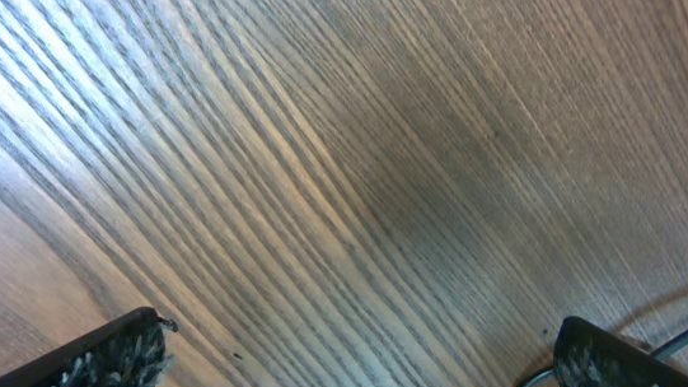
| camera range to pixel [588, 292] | 16.9 centimeters |
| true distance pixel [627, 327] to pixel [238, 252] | 17.1 centimeters |
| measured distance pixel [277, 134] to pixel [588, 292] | 14.3 centimeters |
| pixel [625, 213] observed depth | 15.5 centimeters |
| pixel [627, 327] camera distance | 17.6 centimeters |
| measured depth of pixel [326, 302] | 17.3 centimeters |
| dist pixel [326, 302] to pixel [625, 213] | 12.4 centimeters |
